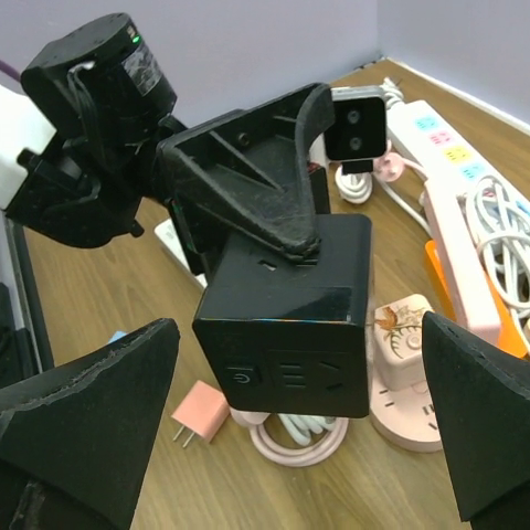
From the camera's view, is it untrue that the black cube socket at 283,328 is not to the left of the orange block at 511,342?
yes
Would panning the wrist camera slightly right bring the orange block at 511,342 nearer the image centre?
yes
Would the black cube socket at 283,328 need a longer hook than the orange block at 511,342 to pull it in to the camera?
no
